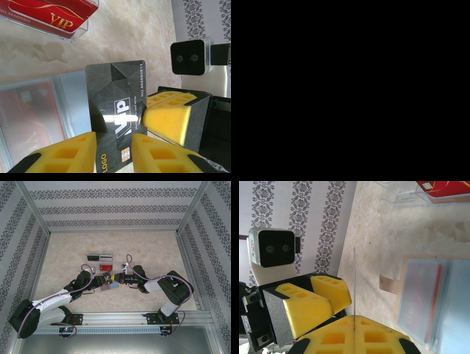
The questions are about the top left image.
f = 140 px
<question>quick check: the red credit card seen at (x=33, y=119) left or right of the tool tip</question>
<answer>Left</answer>
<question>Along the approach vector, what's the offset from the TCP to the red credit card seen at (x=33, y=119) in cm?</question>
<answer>About 4.6 cm</answer>
